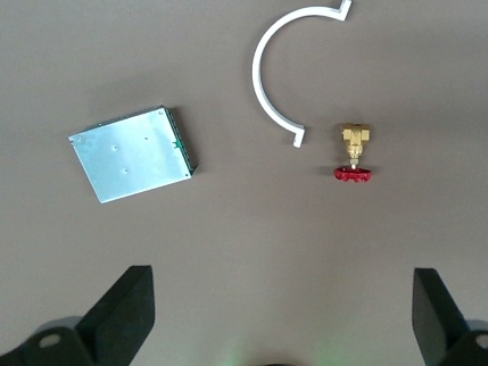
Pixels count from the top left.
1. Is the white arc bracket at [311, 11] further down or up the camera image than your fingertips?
up
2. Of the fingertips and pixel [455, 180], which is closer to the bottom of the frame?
the fingertips
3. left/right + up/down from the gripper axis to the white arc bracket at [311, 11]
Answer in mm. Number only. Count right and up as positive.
10, 166
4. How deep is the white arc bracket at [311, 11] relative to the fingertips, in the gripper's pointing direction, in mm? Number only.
385
